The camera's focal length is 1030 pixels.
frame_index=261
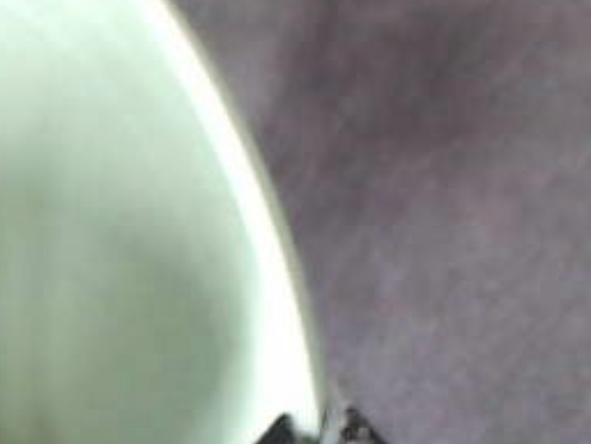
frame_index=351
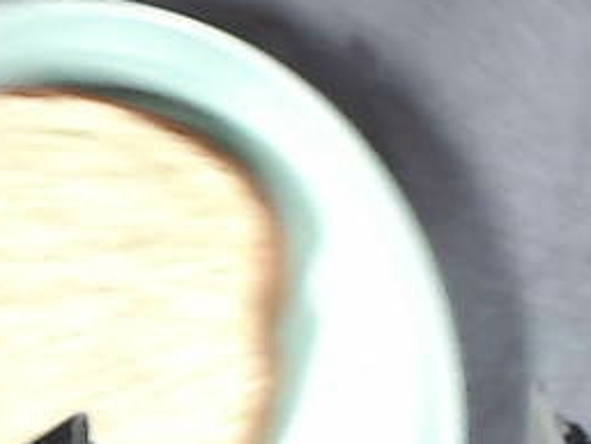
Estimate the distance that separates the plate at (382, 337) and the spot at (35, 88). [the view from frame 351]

Around 4.2 in.

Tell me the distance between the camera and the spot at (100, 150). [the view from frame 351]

That's 10.0 in.

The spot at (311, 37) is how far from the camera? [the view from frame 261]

About 13.4 in.

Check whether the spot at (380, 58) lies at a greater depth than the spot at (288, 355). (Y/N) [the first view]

Y

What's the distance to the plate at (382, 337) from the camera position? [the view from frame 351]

About 9.5 in from the camera.

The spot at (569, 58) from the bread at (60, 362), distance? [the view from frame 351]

Looks like 5.5 in.

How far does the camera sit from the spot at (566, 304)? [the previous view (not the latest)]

Looks like 10.9 in.

